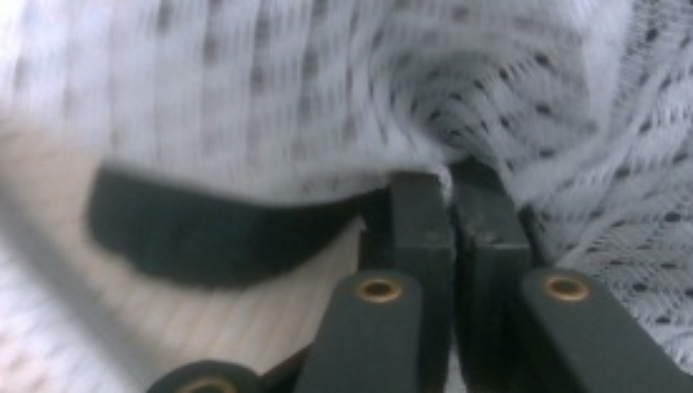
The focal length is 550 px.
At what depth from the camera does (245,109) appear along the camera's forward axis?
0.096 m

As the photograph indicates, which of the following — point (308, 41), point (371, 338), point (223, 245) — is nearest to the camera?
point (371, 338)

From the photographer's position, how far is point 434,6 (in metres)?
0.086

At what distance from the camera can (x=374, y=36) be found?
89mm

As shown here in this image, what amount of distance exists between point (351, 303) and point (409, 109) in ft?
0.141

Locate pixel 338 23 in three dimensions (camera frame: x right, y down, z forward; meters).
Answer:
(-0.001, -0.028, 0.087)

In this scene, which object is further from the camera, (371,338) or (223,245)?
(223,245)

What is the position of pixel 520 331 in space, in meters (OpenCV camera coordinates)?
(0.022, 0.017, 0.070)

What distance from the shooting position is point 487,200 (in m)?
0.089

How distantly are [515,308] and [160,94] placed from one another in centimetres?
6.8

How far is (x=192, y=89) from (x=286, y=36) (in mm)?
19

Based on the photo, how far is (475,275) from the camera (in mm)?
78

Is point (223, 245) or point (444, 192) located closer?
point (444, 192)

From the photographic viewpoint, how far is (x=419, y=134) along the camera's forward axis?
102 mm

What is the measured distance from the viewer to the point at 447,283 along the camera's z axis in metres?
0.080

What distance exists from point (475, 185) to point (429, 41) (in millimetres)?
26

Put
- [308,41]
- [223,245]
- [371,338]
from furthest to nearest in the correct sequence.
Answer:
[223,245], [308,41], [371,338]

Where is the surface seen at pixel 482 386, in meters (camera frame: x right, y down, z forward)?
(0.020, 0.028, 0.082)

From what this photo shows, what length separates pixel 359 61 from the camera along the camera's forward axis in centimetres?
9.1

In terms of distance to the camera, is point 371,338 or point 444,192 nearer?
point 371,338

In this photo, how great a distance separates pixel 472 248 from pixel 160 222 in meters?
0.090

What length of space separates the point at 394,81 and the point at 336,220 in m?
0.061

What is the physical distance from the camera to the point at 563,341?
0.060 meters
